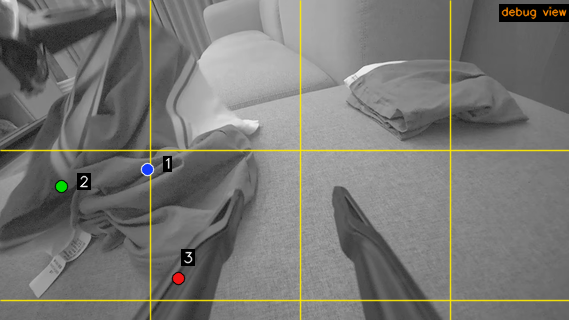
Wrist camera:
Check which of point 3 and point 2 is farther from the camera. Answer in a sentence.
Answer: Of point 3 and point 2, the one sitting further away is point 2.
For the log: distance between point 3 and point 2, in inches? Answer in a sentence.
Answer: The straight-line distance between point 3 and point 2 is 8.2 inches.
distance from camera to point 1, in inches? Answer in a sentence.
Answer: The distance from the camera to point 1 comes out to 7.0 inches.
